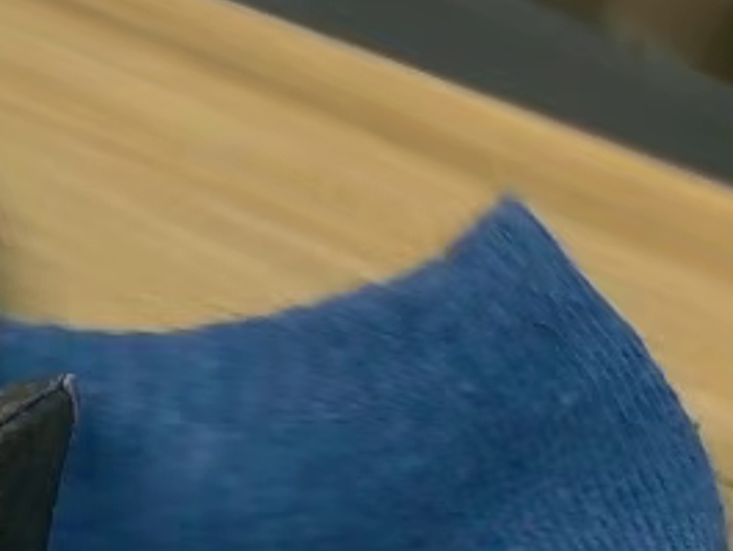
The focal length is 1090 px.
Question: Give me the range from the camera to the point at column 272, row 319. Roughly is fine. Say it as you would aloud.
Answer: thirteen centimetres

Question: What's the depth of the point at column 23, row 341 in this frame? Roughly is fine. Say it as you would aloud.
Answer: twelve centimetres

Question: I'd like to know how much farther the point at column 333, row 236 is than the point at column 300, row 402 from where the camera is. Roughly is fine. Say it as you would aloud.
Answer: three centimetres

